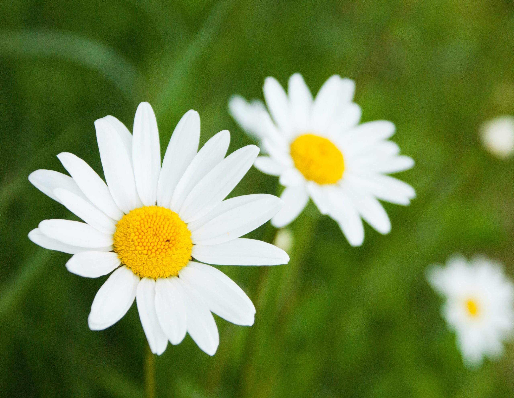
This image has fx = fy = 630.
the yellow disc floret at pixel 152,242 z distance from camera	11.7 cm.
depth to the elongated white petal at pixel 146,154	12.4 cm.
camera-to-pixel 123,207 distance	12.3 cm.
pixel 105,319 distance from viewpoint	10.6 cm.
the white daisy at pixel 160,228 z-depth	12.0 cm.
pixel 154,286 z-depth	11.7 cm.
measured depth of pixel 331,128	16.4 cm.
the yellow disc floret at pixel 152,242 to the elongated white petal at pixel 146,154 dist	1.8 cm.
